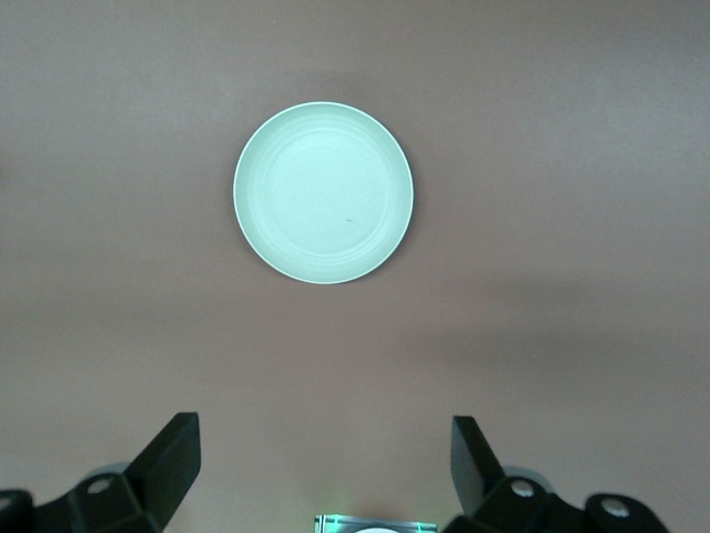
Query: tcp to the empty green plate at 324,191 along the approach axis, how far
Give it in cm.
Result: approximately 40.8 cm
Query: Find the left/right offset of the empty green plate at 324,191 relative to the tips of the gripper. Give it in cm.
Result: left: 2.8 cm
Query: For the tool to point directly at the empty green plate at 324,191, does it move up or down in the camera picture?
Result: up
